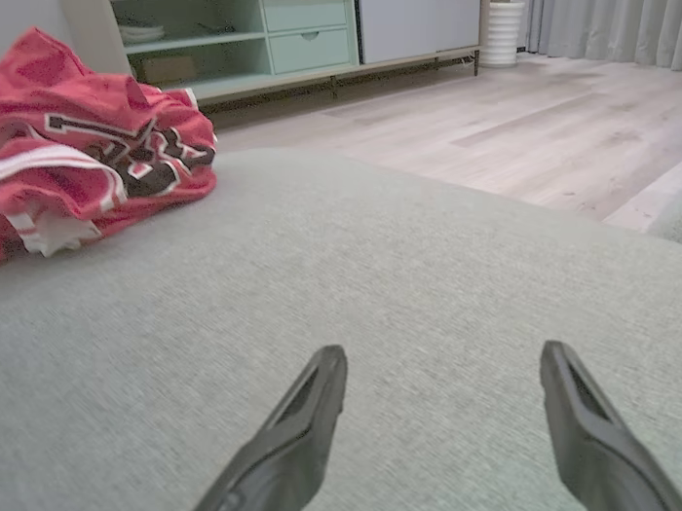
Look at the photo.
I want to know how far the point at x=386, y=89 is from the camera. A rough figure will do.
2.7 m
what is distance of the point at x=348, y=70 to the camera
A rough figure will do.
2.3 m
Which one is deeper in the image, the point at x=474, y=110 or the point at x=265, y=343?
the point at x=474, y=110
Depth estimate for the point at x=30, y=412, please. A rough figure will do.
0.2 m
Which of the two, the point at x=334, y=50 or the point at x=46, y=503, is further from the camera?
the point at x=334, y=50
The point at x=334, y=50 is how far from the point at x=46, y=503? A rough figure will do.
2.3 m
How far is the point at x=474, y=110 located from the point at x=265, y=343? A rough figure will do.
2.2 m
